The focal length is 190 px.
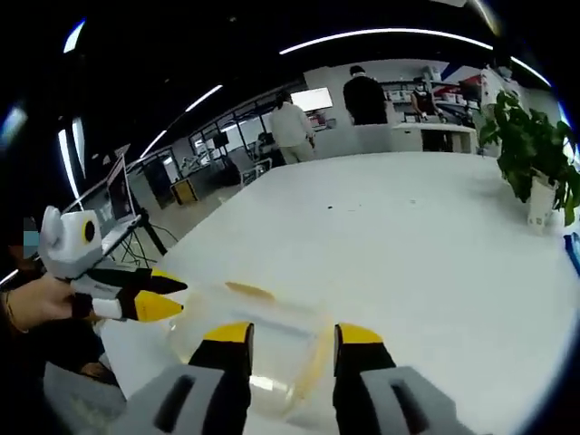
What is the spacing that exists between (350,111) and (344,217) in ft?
5.967

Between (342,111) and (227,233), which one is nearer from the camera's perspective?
(227,233)

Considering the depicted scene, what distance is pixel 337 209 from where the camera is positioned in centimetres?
45.5

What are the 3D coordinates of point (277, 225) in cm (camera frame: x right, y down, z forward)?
(-3.6, -1.6, 47.4)

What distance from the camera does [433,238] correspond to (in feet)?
0.894

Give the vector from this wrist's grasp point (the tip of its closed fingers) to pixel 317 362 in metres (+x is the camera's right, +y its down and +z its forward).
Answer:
(0.017, 0.088, 0.046)

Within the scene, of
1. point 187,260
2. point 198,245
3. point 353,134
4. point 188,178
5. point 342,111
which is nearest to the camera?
point 187,260

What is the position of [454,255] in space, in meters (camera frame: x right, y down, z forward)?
(0.263, 0.038, 0.224)

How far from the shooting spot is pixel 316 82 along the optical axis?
120.23 inches

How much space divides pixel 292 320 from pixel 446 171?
696 millimetres

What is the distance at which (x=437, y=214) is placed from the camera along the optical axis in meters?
0.323

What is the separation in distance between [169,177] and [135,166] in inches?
47.82

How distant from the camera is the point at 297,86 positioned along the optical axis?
357.1cm

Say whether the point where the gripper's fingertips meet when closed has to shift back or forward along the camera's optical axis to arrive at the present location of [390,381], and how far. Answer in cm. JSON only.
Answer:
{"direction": "back", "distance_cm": 8.2}

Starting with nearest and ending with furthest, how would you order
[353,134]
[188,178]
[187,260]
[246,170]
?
1. [187,260]
2. [353,134]
3. [246,170]
4. [188,178]

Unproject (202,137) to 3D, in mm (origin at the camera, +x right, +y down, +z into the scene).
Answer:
(-2716, -2871, 4811)

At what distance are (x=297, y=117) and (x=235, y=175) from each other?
2990 millimetres

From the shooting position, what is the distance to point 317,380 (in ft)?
0.508

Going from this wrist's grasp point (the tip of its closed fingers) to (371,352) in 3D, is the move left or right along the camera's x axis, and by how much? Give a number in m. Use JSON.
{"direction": "right", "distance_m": 0.025}

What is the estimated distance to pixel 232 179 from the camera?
14.255 feet

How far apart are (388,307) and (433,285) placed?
76 millimetres

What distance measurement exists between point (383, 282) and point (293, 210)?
0.334 metres

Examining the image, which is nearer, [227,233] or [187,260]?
[187,260]

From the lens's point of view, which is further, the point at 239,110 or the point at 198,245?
the point at 239,110

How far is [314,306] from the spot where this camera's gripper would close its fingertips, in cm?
12.6

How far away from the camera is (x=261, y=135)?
163.07 inches

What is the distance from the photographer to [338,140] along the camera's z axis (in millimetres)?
912
